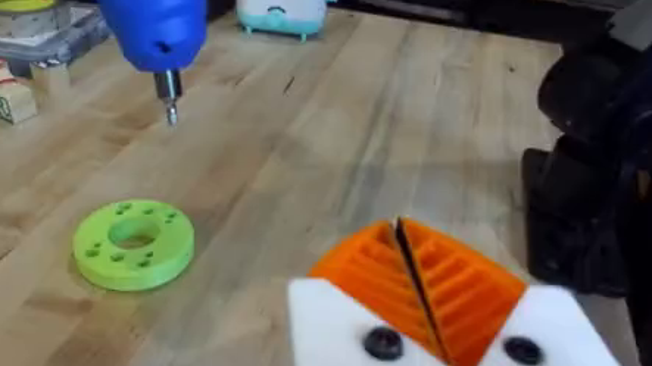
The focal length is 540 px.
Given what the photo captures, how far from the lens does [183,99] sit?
0.61 meters

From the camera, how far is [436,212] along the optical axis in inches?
19.31

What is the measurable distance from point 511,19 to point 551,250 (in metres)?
1.43

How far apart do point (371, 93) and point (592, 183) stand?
30.1 cm

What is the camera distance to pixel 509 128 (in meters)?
0.64

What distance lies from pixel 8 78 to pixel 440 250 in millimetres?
552

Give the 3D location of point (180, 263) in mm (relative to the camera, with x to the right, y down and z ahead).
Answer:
(-106, 59, 379)

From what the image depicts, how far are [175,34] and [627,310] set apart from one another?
38.9 cm

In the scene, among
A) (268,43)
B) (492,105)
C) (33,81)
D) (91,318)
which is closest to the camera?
(91,318)

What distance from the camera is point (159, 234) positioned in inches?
15.33

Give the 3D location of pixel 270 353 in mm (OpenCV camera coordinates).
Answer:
(-36, 110, 337)

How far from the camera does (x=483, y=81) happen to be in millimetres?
750

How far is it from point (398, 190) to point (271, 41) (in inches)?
15.04

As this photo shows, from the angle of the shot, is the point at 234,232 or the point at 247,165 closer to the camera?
the point at 234,232

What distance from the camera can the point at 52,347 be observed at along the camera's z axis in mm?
317

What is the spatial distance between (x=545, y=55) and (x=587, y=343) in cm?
81.1

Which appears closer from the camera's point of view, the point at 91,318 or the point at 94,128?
the point at 91,318

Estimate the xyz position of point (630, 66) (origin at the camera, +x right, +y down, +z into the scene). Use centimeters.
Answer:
(21.0, -8.0, 40.5)

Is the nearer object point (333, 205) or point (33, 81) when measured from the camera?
point (333, 205)

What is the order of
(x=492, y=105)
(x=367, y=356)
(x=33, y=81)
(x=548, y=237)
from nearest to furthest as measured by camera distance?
(x=367, y=356), (x=548, y=237), (x=33, y=81), (x=492, y=105)

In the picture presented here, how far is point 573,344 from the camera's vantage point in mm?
122

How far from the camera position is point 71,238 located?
1.312ft

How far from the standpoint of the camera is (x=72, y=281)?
364mm
